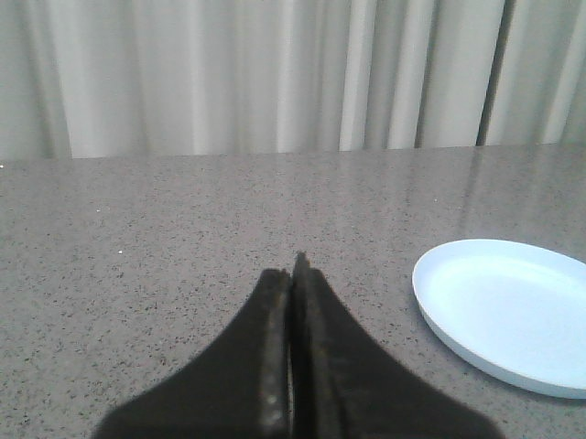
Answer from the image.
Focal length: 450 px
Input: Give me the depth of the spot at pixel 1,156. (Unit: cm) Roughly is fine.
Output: 67 cm
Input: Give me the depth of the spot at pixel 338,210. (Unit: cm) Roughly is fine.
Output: 55 cm
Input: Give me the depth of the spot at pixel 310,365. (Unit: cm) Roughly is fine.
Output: 8 cm
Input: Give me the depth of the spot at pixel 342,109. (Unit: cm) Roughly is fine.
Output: 74 cm
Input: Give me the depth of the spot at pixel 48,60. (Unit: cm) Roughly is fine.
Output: 65 cm
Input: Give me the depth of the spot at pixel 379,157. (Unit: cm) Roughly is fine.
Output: 73 cm
